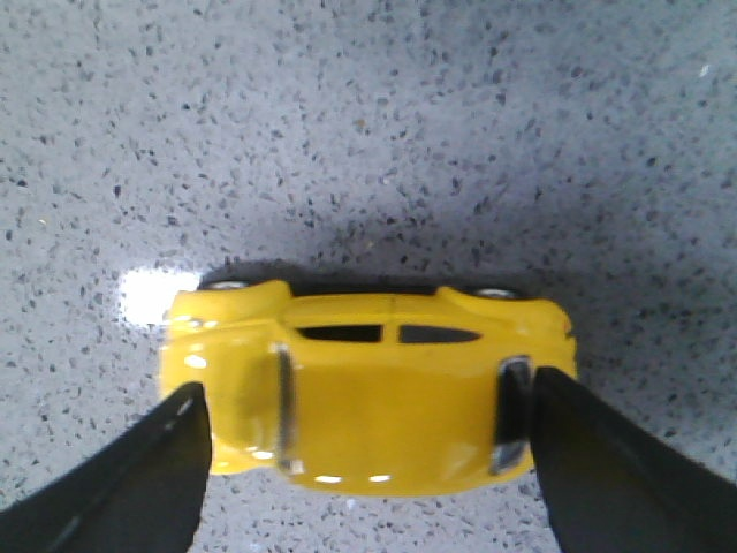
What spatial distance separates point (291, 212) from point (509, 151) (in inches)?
2.34

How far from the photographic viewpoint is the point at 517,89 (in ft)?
0.476

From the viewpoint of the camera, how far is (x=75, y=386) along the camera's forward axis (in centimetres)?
16.3

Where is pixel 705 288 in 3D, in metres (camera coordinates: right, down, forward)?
(0.089, 0.007, 0.150)

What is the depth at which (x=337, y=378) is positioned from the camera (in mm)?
120

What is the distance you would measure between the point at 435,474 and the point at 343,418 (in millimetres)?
23

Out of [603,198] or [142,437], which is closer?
[142,437]

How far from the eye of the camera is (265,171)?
0.151 m

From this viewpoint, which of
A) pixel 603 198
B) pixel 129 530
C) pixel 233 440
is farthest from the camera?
pixel 603 198

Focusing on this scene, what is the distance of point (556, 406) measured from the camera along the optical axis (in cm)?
10.1

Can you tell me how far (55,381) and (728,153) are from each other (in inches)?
7.52

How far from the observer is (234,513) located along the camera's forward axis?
0.166 meters

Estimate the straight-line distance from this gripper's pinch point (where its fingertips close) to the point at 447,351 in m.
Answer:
0.020

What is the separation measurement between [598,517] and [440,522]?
8.5 cm

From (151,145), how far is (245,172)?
2.6 centimetres

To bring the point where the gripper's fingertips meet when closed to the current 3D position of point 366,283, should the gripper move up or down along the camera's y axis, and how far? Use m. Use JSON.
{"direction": "up", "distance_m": 0.026}

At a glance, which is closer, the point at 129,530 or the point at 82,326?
the point at 129,530

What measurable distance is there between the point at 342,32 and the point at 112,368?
111 millimetres

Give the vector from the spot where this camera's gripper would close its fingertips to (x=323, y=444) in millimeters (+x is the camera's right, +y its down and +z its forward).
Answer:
(-12, 6, 4)

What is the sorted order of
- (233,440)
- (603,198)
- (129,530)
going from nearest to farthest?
1. (129,530)
2. (233,440)
3. (603,198)

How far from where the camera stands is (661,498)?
0.070 meters

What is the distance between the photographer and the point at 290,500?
165 millimetres

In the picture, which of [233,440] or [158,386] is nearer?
[233,440]

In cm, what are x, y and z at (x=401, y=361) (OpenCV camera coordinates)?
(0.8, 2.1, 11.9)

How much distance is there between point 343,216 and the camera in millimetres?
152

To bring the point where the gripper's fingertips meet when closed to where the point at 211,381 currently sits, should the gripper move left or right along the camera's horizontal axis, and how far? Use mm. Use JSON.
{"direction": "left", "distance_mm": 37}

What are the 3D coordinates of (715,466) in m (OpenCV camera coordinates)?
(0.096, 0.056, 0.157)
